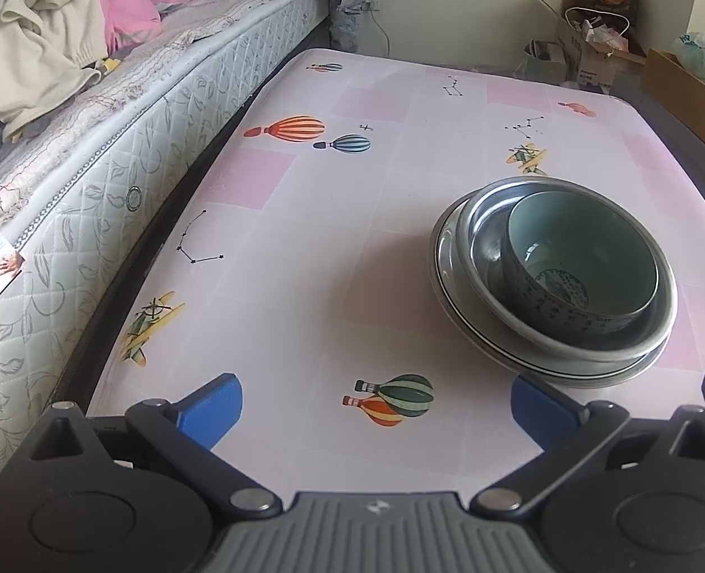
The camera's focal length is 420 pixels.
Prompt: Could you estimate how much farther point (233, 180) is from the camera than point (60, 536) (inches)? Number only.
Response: 14.8

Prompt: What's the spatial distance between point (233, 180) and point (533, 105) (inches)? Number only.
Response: 17.1

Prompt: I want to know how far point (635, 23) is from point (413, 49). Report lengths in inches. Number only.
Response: 40.8

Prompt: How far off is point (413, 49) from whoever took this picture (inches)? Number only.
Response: 68.6

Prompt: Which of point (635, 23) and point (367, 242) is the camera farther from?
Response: point (635, 23)

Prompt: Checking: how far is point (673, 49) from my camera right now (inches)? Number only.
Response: 28.2

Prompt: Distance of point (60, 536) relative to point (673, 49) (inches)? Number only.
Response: 50.6

